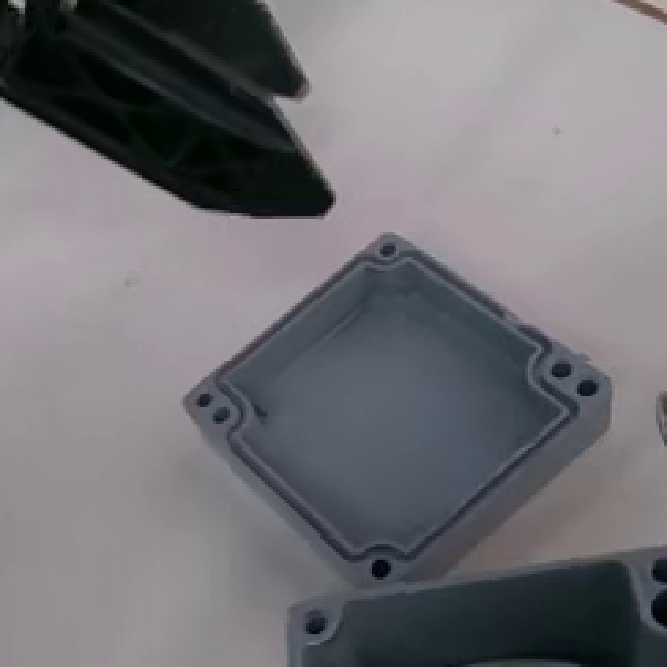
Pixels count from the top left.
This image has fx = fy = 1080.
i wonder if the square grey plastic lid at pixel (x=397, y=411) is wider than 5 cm yes
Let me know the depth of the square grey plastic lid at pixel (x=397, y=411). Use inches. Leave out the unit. 9.7
